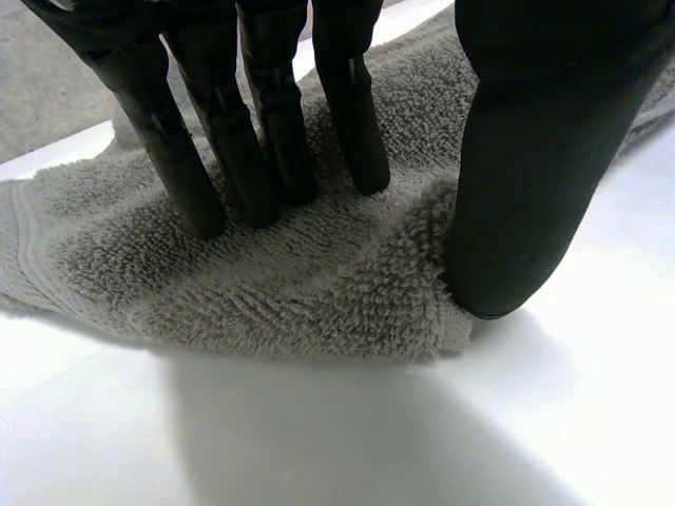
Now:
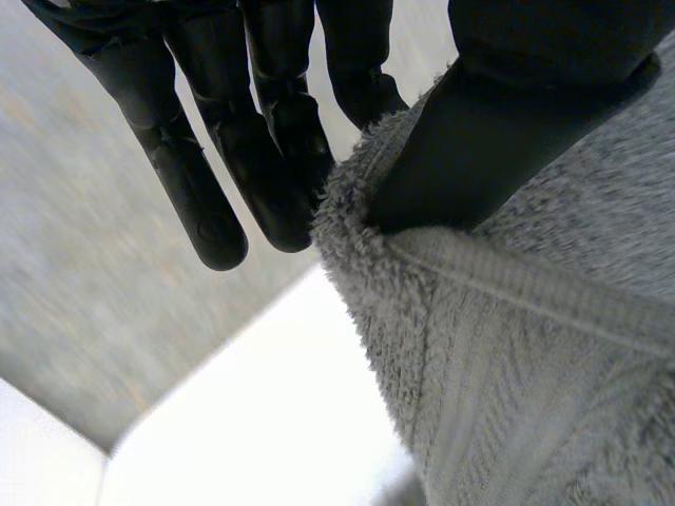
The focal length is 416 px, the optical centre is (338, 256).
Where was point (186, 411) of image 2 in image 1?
out of view
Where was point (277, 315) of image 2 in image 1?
[35, 158]
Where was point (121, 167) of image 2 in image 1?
out of view
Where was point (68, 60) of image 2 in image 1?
out of view
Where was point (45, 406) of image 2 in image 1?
out of view
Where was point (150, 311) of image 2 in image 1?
out of view
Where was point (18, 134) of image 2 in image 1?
out of view
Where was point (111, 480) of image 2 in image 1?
out of view
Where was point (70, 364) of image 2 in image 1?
out of view
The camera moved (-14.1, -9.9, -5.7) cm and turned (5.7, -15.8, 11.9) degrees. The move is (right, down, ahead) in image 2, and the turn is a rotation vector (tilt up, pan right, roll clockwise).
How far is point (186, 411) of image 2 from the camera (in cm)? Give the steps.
Match in image 1: out of view, so can't triangulate
Estimated depth ~ 60.3 cm
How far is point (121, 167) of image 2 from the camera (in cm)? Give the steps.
Match in image 1: out of view, so can't triangulate
Estimated depth ~ 58.5 cm
